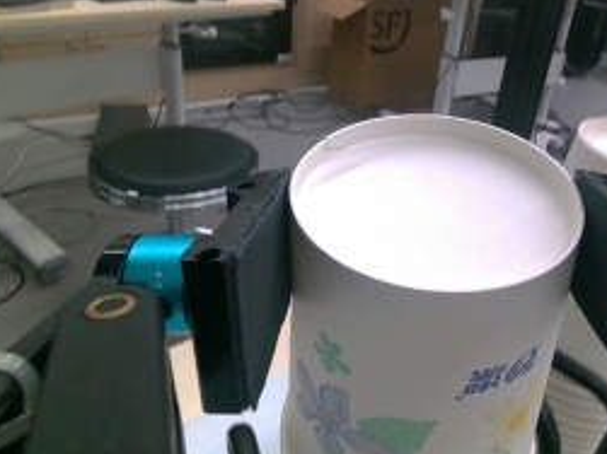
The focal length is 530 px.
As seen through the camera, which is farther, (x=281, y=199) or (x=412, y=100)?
(x=412, y=100)

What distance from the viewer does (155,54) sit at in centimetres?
171.6

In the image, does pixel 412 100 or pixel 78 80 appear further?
pixel 412 100

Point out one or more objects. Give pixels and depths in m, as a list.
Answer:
- top paper cup (429,288): 0.074 m

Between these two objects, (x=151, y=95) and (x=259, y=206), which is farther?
(x=151, y=95)

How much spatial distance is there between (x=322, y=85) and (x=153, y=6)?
5.401 feet

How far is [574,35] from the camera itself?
10.692 feet

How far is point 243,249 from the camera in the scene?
7.7 centimetres

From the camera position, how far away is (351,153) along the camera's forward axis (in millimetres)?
106

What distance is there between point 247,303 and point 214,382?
13 millimetres

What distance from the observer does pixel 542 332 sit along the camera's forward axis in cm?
8.3

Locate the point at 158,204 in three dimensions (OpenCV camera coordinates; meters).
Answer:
(-0.247, -0.041, 0.960)

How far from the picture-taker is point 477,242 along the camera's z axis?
84 mm

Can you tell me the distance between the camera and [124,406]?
0.06m

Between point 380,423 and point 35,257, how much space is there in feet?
4.70

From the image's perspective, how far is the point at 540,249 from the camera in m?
0.08

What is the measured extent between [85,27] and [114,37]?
570mm

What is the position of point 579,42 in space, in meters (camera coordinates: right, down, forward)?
(1.852, -1.249, 3.251)
